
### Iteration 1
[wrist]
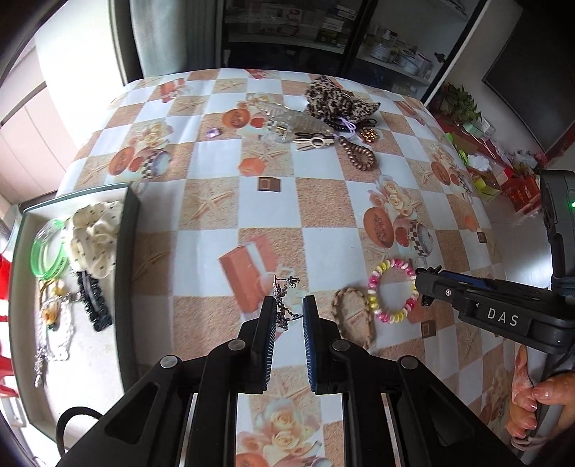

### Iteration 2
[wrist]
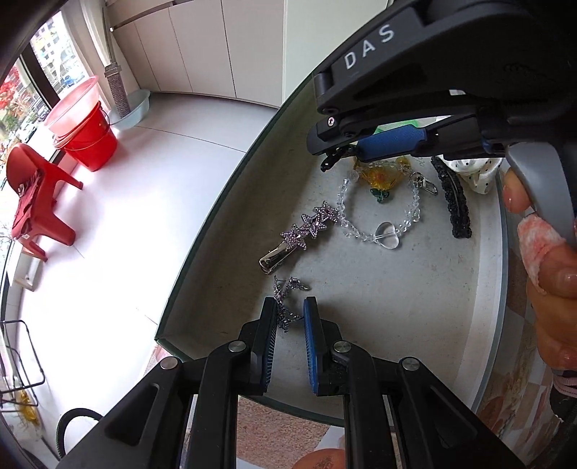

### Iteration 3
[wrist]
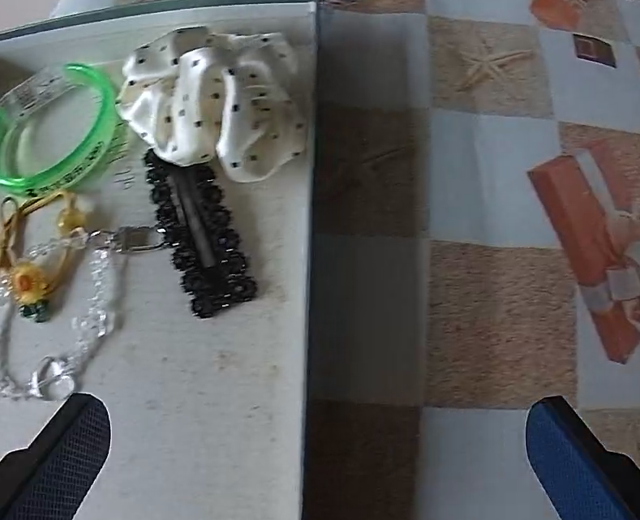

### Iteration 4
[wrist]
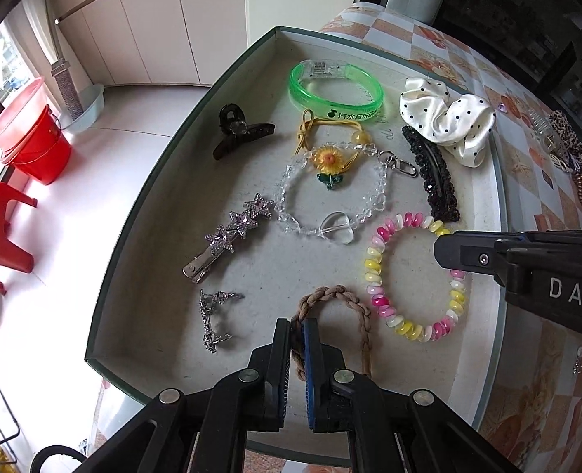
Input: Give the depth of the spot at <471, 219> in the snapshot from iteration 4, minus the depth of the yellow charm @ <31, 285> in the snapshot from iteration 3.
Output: -3.1 cm
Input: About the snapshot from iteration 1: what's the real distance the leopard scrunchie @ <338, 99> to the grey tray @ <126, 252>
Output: About 33.1 cm
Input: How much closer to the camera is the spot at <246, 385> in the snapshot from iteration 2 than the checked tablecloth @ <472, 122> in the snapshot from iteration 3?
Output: 15.5 cm
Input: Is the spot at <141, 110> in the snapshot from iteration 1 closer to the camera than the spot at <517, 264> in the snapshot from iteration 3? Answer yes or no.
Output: No
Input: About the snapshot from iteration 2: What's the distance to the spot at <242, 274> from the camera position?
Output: About 13.3 cm
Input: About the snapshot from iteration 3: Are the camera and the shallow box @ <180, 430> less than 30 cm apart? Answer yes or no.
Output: Yes
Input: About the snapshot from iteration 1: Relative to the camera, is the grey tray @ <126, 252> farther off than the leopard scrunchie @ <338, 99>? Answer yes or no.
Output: No
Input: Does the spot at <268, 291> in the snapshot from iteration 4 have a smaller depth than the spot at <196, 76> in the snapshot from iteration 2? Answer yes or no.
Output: Yes
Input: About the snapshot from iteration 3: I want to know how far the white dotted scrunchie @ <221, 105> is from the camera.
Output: About 16.4 cm
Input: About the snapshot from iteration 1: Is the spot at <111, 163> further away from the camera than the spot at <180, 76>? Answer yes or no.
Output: No
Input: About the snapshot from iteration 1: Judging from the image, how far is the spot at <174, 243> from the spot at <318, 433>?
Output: About 23.0 cm
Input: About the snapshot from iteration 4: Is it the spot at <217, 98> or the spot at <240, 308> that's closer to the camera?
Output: The spot at <240, 308>
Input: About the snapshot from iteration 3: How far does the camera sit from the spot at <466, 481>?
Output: About 16.8 cm
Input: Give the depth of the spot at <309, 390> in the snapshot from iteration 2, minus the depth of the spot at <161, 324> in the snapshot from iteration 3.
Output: -7.5 cm
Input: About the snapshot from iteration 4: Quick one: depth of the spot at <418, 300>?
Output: About 13.4 cm
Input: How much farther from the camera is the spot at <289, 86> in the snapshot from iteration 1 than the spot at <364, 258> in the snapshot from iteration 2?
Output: 20.1 cm
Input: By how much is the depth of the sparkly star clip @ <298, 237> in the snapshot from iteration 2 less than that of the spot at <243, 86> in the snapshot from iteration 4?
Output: 3.9 cm
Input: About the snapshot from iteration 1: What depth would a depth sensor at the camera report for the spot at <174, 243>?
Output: About 19.7 cm
